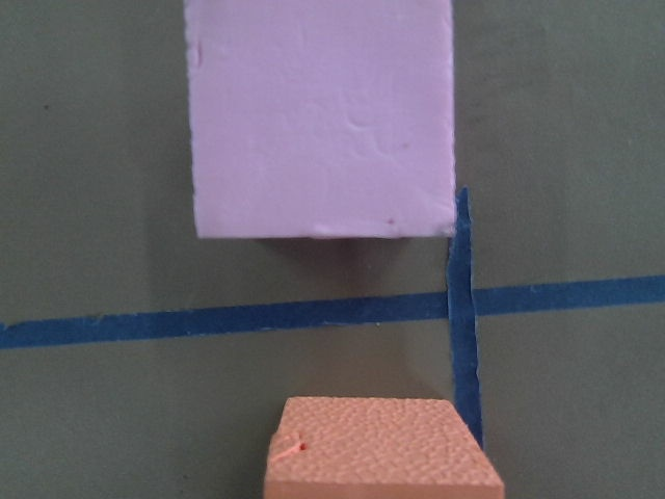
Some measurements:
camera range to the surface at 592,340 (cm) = 18
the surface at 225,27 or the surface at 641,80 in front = surface at 225,27
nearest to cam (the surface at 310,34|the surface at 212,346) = surface at 310,34
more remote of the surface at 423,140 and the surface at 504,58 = surface at 504,58
